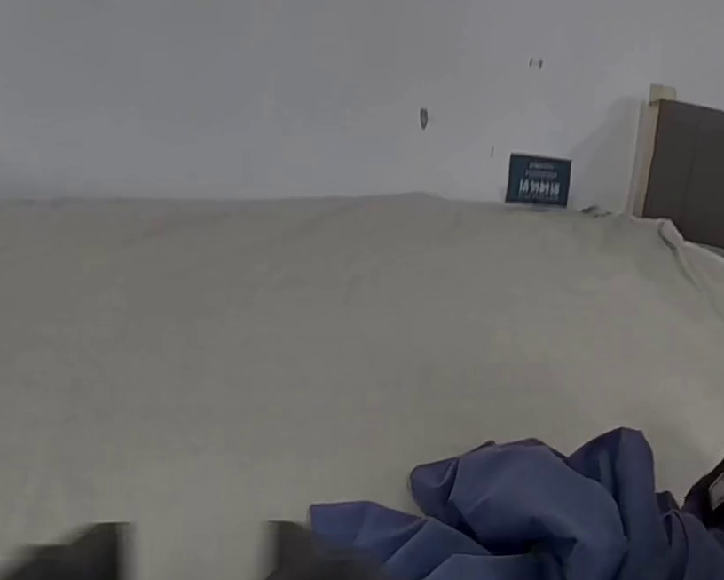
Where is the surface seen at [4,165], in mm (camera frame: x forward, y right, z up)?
(905, -781, 298)

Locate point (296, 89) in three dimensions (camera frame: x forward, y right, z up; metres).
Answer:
(0.997, -0.117, 0.418)

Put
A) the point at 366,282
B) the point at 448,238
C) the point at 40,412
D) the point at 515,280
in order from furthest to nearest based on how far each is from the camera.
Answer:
the point at 448,238 > the point at 515,280 > the point at 366,282 > the point at 40,412

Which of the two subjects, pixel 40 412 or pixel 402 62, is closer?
pixel 40 412

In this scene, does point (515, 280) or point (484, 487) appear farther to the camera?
point (515, 280)

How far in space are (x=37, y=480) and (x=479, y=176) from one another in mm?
1088

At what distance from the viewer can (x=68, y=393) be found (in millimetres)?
339

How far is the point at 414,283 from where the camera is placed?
2.057 feet

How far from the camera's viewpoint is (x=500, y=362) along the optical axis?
1.570 ft

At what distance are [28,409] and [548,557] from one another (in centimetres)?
35.8

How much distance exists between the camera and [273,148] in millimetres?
1033

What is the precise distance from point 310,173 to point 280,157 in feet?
0.242

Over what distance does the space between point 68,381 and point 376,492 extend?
25.8 centimetres

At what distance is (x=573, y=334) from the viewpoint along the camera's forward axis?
1.808 ft

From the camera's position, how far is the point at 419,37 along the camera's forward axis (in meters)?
1.007

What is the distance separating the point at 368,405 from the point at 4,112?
1.025 meters

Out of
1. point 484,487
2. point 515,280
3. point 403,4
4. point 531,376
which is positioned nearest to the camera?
point 484,487

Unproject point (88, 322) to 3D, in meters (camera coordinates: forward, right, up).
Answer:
(0.441, -0.266, -0.032)

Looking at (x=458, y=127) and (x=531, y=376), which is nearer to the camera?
(x=531, y=376)

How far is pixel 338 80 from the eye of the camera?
3.307 ft

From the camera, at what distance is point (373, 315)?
0.537 m

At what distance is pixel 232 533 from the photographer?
0.261m
